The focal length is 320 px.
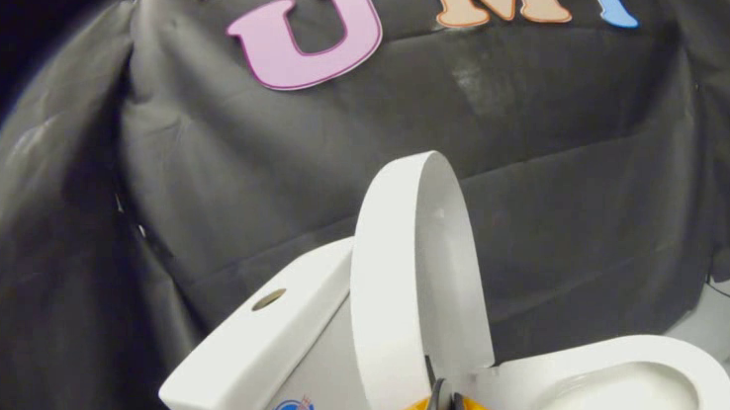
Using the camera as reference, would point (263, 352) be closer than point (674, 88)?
Yes

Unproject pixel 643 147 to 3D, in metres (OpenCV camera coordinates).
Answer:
(0.705, -0.236, 0.626)

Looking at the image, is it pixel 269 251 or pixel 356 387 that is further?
pixel 269 251

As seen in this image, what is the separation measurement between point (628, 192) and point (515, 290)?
17.14 inches

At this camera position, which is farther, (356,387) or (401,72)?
(401,72)

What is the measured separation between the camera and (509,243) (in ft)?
2.123

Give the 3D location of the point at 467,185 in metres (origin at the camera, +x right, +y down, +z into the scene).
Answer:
(0.205, -0.051, 0.643)

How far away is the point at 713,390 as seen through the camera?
15.0cm

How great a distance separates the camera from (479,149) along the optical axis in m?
0.636

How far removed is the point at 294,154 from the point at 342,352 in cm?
46.3

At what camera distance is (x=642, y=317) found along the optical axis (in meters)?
0.634

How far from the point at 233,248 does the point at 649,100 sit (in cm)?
112.3

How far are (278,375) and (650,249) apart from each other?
3.101ft

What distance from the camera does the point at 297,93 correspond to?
2.066 feet

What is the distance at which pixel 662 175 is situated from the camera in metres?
0.625

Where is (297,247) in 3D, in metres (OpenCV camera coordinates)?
(-0.141, 0.093, 0.653)

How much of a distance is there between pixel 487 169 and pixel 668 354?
0.526 meters

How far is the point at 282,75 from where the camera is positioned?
0.621 m

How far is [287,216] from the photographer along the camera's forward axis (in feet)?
2.130

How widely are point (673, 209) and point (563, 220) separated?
0.411m

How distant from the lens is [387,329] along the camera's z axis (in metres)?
0.121
